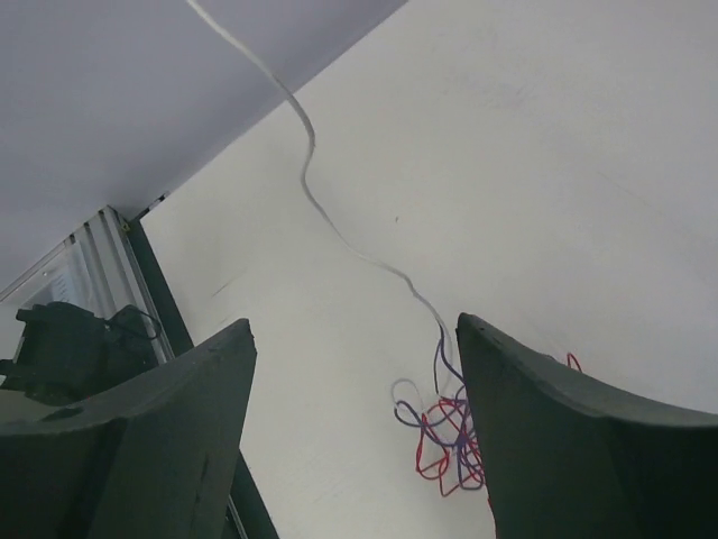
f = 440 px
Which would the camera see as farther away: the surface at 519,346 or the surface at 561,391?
surface at 519,346
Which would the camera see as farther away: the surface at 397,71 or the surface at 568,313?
surface at 397,71
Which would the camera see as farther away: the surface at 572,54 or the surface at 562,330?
surface at 572,54
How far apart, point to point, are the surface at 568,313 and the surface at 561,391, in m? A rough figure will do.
0.32
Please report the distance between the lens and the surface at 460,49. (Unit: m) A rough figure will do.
0.56
